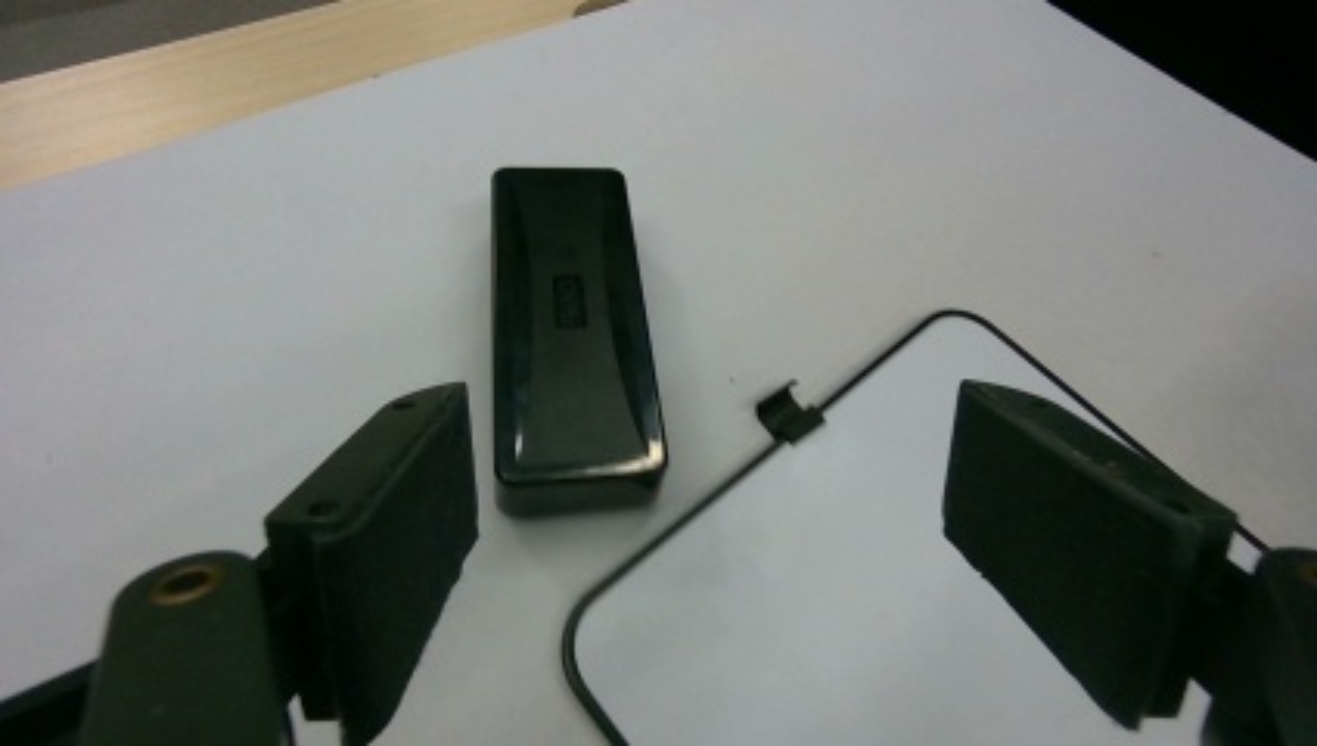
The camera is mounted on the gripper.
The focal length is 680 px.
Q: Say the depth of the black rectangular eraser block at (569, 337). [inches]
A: Around 8.4 in.
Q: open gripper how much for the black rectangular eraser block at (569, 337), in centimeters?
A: Around 4.8 cm.
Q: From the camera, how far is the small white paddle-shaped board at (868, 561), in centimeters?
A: Around 21.1 cm.
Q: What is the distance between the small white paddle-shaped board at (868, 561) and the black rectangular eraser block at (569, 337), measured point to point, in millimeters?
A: Around 117 mm.
